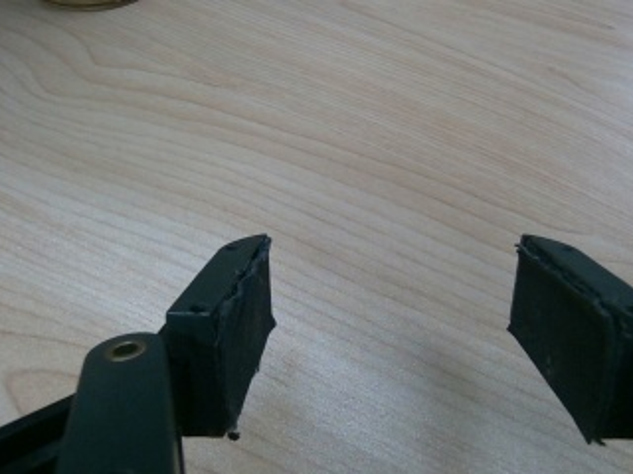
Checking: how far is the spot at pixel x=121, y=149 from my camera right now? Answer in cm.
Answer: approximately 17.6 centimetres
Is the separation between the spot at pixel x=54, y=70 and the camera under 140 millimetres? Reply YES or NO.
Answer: NO
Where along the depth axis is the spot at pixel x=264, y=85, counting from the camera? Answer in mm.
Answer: approximately 197 millimetres
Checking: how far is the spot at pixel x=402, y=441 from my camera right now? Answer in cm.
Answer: approximately 11.5 centimetres
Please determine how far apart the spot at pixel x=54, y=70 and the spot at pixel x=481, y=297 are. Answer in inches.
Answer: approximately 8.1 inches
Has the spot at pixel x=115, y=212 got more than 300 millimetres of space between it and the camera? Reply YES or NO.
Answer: NO
